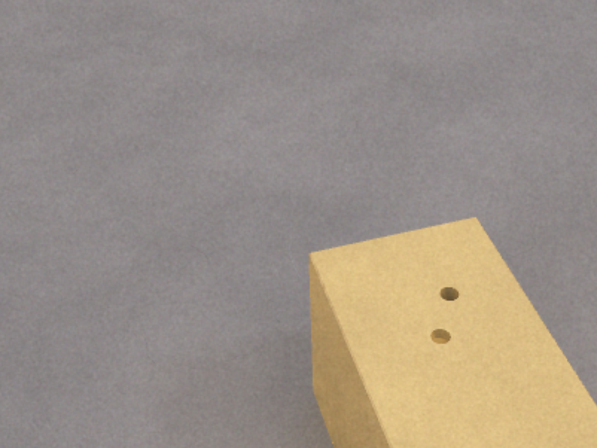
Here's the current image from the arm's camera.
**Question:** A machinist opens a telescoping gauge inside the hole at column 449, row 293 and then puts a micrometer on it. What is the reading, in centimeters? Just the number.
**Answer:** 0.5

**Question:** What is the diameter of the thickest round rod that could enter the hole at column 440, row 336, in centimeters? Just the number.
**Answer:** 0.5

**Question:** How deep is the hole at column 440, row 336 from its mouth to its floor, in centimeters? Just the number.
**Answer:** 0.3

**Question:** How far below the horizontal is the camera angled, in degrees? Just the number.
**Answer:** 42

